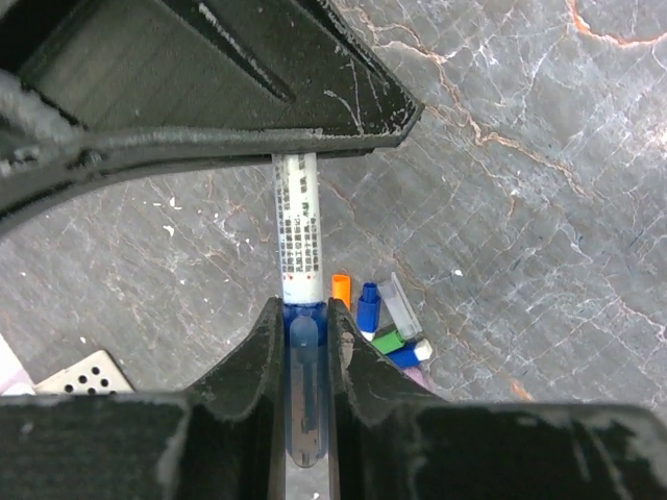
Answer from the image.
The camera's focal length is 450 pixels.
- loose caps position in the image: <368, 307>
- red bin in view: nope
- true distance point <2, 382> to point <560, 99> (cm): 65.8
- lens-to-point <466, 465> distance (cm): 3.2
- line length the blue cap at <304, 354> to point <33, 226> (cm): 43.9
